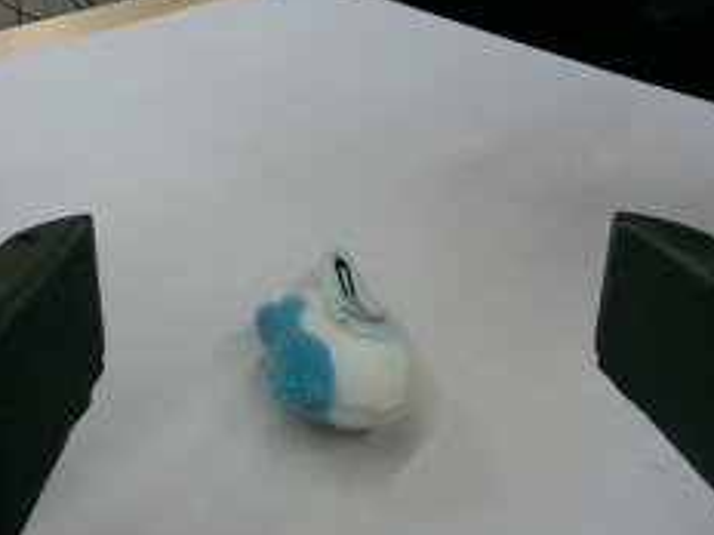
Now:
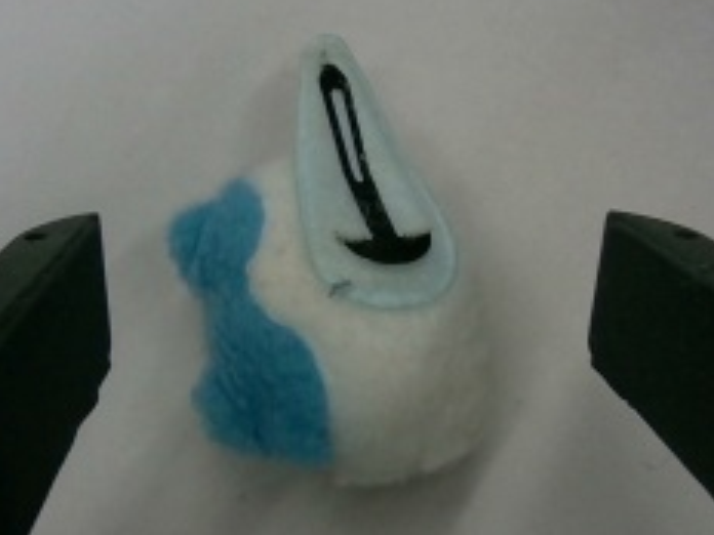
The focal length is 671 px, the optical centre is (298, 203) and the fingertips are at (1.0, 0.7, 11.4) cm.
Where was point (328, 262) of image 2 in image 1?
[337, 314]
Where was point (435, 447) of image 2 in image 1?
[384, 399]
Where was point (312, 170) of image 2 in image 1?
[333, 284]
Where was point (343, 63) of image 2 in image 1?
[345, 258]
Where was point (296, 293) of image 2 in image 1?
[321, 324]
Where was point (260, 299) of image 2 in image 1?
[302, 327]
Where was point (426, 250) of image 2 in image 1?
[383, 320]
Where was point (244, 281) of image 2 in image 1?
[296, 322]
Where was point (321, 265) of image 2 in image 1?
[334, 315]
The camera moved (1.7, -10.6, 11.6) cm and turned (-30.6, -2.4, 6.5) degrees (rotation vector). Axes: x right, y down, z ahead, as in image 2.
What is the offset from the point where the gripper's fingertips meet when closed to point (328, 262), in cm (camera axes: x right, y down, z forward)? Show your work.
In image 1: (337, 314)
Lens distortion: small
With the camera's turn undone = (337, 314) rotated by (30.6, 2.4, -6.5) degrees = (361, -64)
Parallax in y = -64 − 262 = -326 px
Pixels from centre = -64 − 203 = -267 px
Depth = (focal length × move down − pixels from centre × move ahead) / parallax = (671 × (-10.6) − (-267) × 11.6) / (-326) = (-7112.6 − (-3097.2)) / (-326) = -4015.4 / (-326) = 12.3 cm
Right of the camera = (x − centre x) × depth / focal length = (328 − 298) × 12.3 / 671 = 0.5 cm
Down from the camera = (y − centre y) × depth / focal length = (262 − 203) × 12.3 / 671 = 1.1 cm
Offset = (right, down, depth) − fingertips = (0.5, 1.1, 12.3) − (1.0, 0.7, 11.4) = (-0.5, 0.4, 0.9) cm
Between the fingers? maybe
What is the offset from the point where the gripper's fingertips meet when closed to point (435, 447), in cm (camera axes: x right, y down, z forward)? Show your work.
In image 1: (384, 399)
Lens distortion: small
With the camera's turn undone = (384, 399) rotated by (30.6, 2.4, -6.5) degrees = (414, 20)
Parallax in y = 20 − 447 = -427 px
Pixels from centre = 20 − 203 = -183 px
Depth = (focal length × move down − pixels from centre × move ahead) / parallax = (671 × (-10.6) − (-183) × 11.6) / (-427) = (-7112.6 − (-2122.8)) / (-427) = -4989.8 / (-427) = 11.7 cm
Right of the camera = (x − centre x) × depth / focal length = (435 − 298) × 11.7 / 671 = 2.4 cm
Down from the camera = (y − centre y) × depth / focal length = (447 − 203) × 11.7 / 671 = 4.3 cm
Offset = (right, down, depth) − fingertips = (2.4, 4.3, 11.7) − (1.0, 0.7, 11.4) = (1.4, 3.6, 0.3) cm
Between the fingers? no
